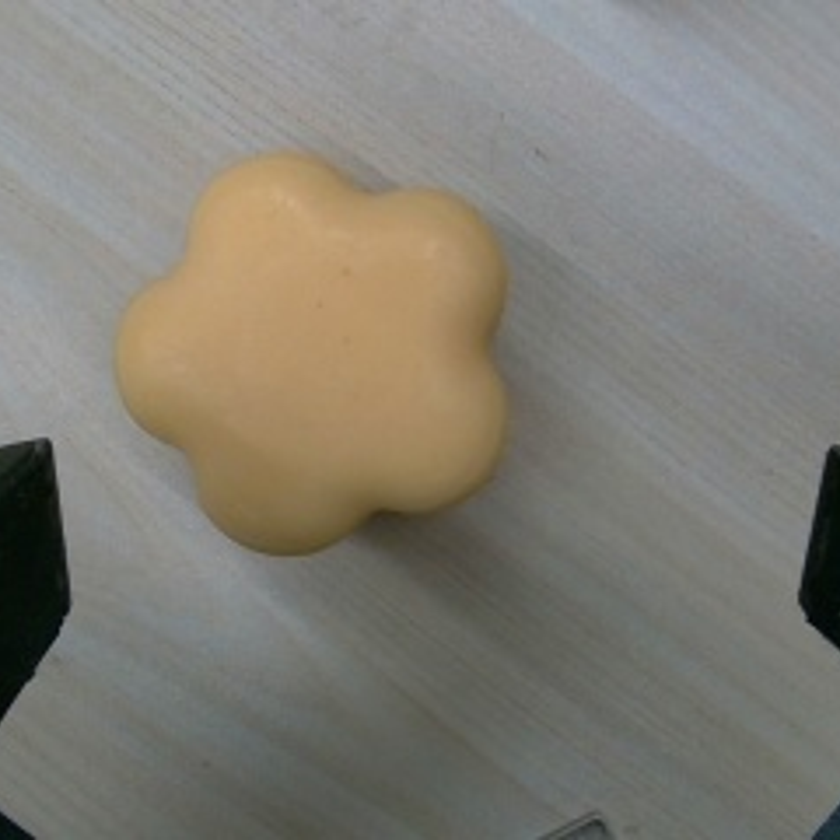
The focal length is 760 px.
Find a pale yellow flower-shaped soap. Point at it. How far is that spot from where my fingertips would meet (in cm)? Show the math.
Where the fingertips would meet: at (426, 463), depth ~ 11.2 cm
Pale yellow flower-shaped soap: at (309, 372), depth ~ 11.5 cm
Forward = object depth - fingertip depth = 11.5 - 11.2 = 0.3 cm
Right of the fingertips ~ -1.7 cm
Down from the fingertips ~ -1.4 cm
Total distance = sqrt(forward**2 + right**2 + down**2) = sqrt(0.3**2 + (-1.7)**2 + (-1.4)**2) = 2.2 cm
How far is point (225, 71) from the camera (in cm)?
14.9
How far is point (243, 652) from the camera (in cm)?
15.6
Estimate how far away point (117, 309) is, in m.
0.154
